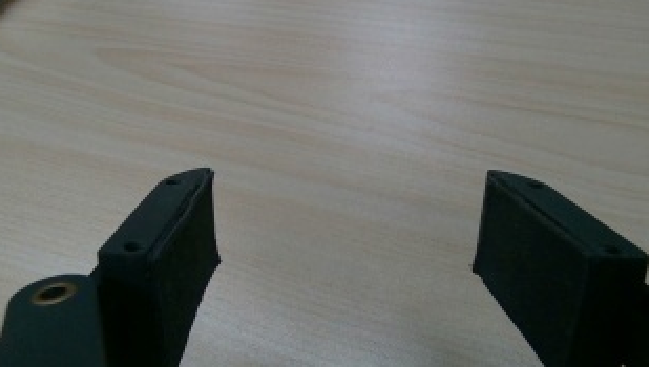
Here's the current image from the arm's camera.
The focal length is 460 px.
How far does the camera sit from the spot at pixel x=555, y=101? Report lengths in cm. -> 18.7 centimeters
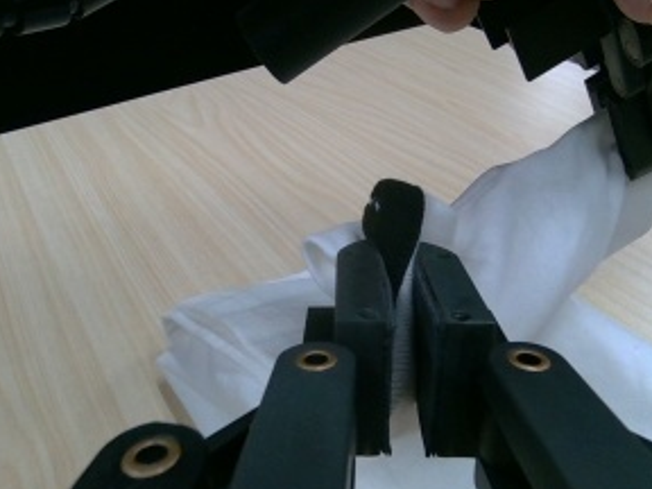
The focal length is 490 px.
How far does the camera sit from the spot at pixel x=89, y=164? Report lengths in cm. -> 35.3 centimeters
